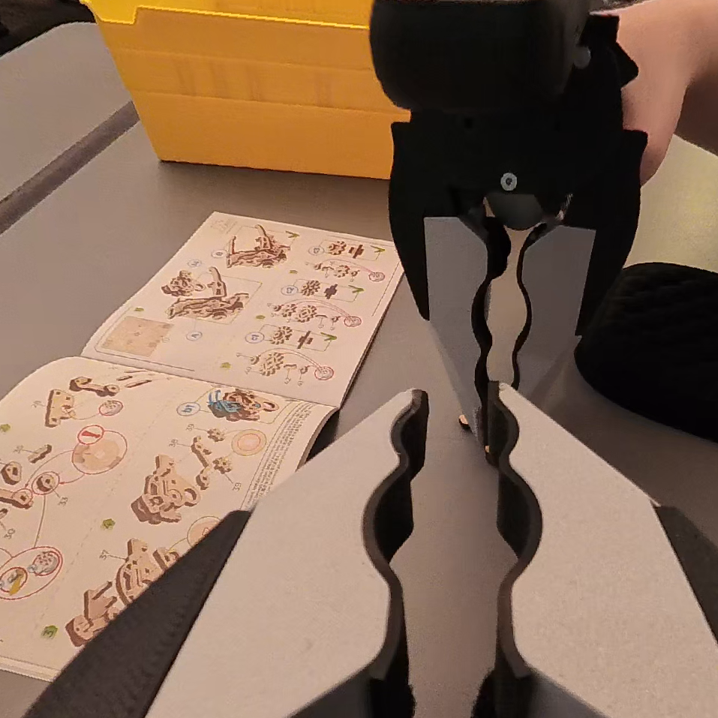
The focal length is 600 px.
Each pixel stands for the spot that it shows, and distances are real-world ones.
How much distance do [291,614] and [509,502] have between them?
0.042 m

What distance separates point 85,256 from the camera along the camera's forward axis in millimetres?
420

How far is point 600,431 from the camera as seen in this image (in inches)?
11.32

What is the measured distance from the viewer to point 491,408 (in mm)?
124

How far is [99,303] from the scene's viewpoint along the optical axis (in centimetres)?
38.4

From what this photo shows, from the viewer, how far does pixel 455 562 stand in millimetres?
240

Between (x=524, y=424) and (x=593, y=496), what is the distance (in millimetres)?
24

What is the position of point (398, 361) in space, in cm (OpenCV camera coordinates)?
(2.4, 0.4, 33.7)

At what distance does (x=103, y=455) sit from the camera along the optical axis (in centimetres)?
27.9

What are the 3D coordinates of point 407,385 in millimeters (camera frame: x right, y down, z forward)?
(28, 16, 321)

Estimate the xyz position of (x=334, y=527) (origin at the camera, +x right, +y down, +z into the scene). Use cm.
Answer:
(-0.3, 2.6, 9.1)

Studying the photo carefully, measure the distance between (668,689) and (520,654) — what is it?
0.017 m

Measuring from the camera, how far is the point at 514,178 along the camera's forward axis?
218 mm

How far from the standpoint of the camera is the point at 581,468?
98mm

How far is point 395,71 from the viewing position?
0.473 ft
